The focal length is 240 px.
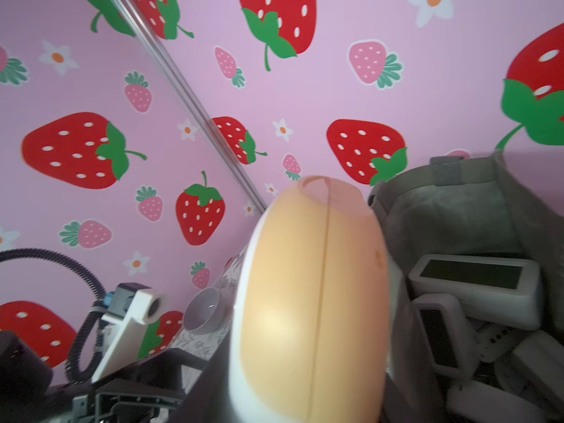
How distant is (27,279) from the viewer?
54.2 centimetres

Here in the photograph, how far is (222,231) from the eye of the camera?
0.86 m

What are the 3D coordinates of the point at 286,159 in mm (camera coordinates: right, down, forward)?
(15, -144, 704)

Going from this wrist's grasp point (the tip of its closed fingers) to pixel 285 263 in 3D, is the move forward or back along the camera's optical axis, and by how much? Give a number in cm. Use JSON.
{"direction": "back", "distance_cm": 3.2}

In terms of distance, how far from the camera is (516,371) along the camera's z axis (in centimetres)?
26.5

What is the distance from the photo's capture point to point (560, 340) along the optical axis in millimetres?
248

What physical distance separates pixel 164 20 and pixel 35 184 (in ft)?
1.51

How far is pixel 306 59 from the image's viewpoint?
1.510ft

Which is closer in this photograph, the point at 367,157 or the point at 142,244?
the point at 367,157

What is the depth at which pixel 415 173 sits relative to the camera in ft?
1.08

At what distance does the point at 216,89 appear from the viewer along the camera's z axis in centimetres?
66.6

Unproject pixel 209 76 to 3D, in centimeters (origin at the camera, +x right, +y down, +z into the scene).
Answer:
(-19.1, -33.9, 64.5)

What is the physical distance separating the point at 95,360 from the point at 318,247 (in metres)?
0.30

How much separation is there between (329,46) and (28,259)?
739 mm

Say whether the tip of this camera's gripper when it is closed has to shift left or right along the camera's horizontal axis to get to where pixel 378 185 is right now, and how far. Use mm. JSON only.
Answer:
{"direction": "right", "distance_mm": 130}

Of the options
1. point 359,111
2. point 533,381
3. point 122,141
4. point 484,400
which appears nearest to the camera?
point 484,400

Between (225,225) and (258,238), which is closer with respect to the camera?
(258,238)

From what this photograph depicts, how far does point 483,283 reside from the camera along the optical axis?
0.940 feet

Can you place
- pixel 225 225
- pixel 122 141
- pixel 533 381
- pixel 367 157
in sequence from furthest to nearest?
pixel 225 225 > pixel 122 141 > pixel 367 157 > pixel 533 381

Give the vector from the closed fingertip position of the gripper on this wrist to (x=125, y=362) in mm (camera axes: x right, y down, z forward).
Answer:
(-170, 100, 167)

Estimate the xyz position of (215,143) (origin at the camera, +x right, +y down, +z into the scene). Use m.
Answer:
(-0.218, -0.213, 0.802)

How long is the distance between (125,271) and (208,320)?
0.27 metres

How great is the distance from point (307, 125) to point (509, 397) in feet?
1.73

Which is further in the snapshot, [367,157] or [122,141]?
[122,141]

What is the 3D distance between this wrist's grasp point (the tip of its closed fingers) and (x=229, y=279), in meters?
0.71

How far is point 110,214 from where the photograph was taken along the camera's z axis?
63.4 cm

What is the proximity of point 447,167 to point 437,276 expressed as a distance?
146 mm
